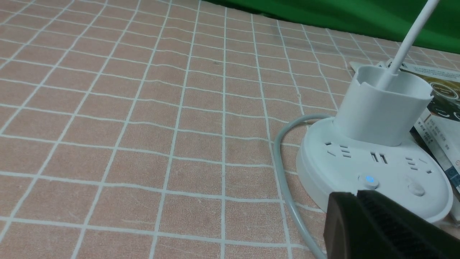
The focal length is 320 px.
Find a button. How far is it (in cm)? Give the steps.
Pixel: (368, 180)
Edge pixels: (362, 174), (375, 188)
Apparent size = √((375 − 362)² + (188 − 174)²) = 19 px
Actual size ≈ 1.5 cm
Depth = focal length × actual size / apparent size = 320 × 1.5 / 19 = 25.3 cm
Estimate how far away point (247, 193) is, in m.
0.29
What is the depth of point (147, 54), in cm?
44.8
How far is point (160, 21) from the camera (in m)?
0.54
